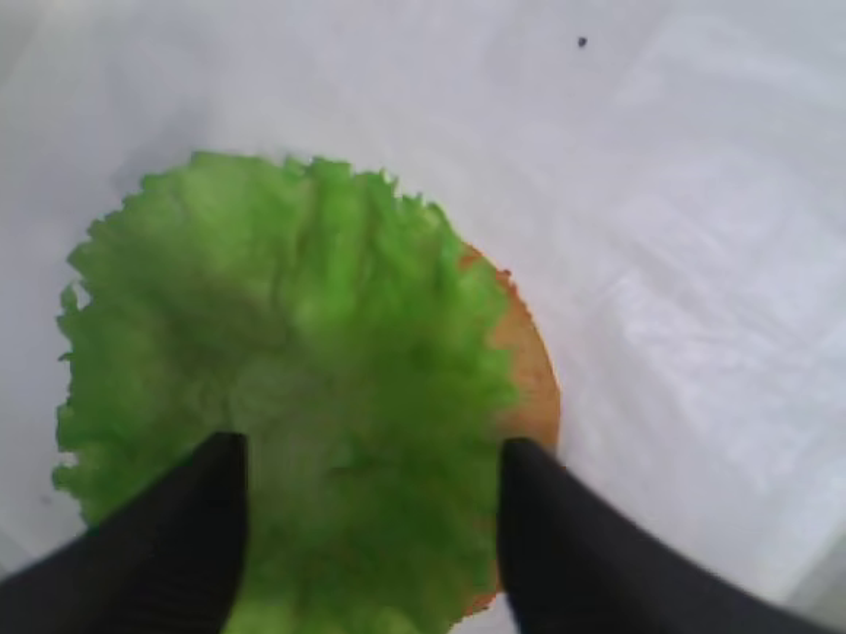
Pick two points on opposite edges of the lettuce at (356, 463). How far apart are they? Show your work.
Physical size: about 11.8 cm
Edges: (124, 202), (485, 608)
Apparent size = sqrt((485 - 124)^2 + (608 - 202)^2) = 543 px
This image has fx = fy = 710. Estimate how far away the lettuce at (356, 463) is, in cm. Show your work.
Depth = focal length * physical size / apparent size = 710 * 11.8 / 543 = 15.4 cm
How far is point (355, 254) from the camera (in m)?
0.151
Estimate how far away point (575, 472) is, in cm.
16.3
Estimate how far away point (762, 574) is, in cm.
15.6
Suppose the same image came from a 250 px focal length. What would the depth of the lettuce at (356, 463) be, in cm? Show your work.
Depth = focal length * physical size / apparent size = 250 * 11.8 / 543 = 5.4 cm
